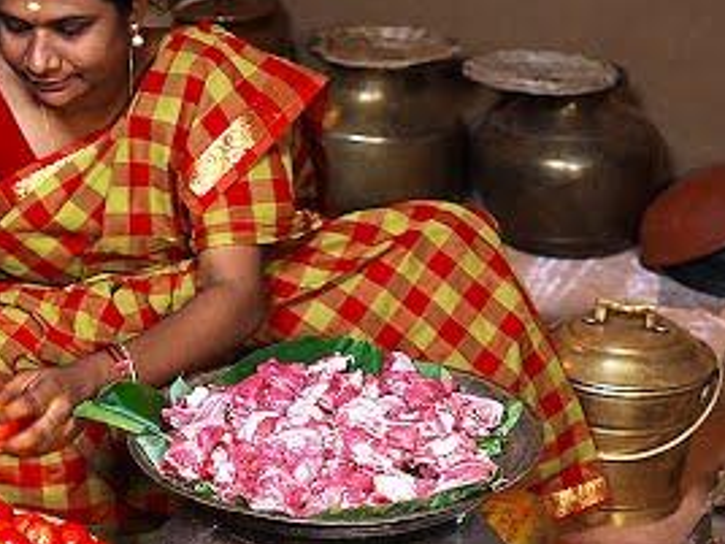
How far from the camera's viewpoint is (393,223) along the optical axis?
3804 millimetres

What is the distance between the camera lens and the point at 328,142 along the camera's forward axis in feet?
17.8

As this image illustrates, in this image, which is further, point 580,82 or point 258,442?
point 580,82

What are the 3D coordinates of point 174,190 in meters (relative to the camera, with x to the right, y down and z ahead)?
(-0.39, -0.17, 3.58)

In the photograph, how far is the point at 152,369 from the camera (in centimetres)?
329

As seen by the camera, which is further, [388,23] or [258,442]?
[388,23]

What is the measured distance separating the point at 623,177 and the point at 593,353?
1.18m

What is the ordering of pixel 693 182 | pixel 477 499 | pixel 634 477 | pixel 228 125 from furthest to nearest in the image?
pixel 693 182 > pixel 634 477 > pixel 228 125 > pixel 477 499

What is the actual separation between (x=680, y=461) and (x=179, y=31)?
169 centimetres

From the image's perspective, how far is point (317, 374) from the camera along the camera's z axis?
3154mm

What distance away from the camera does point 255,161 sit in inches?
137

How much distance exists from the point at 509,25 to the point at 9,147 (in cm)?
261

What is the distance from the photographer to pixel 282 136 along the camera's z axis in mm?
3524

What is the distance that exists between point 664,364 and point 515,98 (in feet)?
4.68

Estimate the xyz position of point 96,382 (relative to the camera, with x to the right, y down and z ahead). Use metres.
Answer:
(-0.50, 0.21, 3.18)

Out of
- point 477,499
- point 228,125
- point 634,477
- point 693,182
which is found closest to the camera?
point 477,499

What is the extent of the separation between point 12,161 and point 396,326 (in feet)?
2.91

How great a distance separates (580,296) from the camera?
5.12m

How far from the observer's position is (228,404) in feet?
10.0

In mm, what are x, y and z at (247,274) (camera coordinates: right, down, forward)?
(-234, 6, 3484)

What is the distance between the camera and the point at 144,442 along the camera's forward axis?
302cm

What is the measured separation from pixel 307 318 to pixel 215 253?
0.33 metres

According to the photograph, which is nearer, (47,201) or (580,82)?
(47,201)
